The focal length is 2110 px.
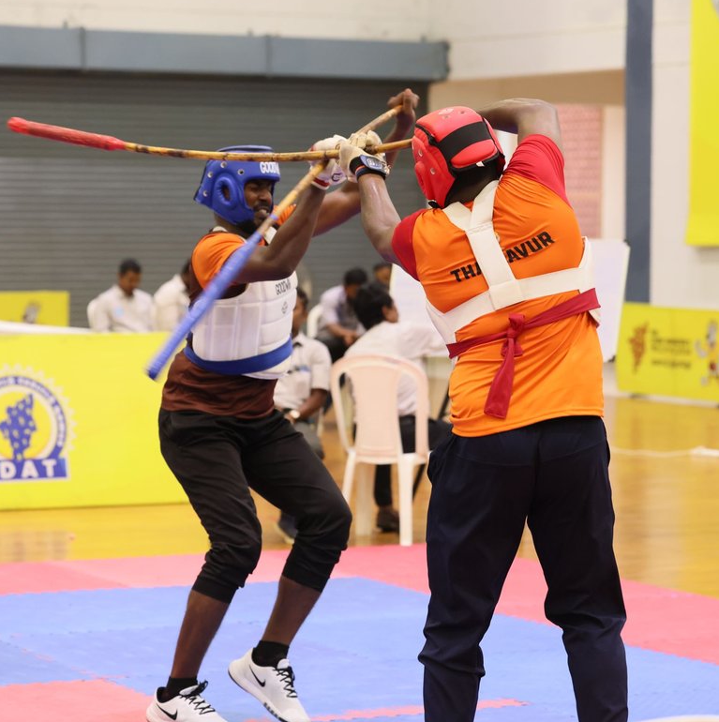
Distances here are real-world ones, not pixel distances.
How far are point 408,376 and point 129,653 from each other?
14.3 feet

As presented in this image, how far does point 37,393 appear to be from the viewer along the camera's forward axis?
13.4 metres

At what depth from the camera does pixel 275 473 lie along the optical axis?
7140 mm

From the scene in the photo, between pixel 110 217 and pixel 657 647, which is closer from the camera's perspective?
pixel 657 647

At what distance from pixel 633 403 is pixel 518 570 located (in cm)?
1186

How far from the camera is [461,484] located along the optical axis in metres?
5.43

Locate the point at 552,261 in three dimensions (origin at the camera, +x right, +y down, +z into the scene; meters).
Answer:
(0.50, -0.26, 5.40)

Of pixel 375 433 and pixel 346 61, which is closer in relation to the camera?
pixel 375 433

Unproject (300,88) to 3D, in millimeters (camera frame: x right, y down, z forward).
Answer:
(-773, -3564, 27567)

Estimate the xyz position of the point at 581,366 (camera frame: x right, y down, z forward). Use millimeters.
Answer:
(575, 13, 5455)

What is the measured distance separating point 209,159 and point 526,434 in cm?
196

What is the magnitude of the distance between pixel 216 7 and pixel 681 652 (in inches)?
752

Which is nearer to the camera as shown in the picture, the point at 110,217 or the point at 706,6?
the point at 706,6

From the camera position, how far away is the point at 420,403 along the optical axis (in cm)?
1207

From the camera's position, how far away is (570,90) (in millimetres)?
28200

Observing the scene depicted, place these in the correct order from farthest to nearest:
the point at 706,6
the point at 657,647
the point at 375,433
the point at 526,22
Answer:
the point at 526,22 → the point at 706,6 → the point at 375,433 → the point at 657,647

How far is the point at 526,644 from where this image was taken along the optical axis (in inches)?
338

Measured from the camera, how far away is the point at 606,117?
105 ft

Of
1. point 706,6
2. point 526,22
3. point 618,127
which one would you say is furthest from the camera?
point 618,127

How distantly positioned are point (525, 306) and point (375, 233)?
52cm

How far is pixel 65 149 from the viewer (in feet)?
86.7

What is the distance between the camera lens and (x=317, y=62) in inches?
1062

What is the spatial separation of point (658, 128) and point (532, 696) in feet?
54.6
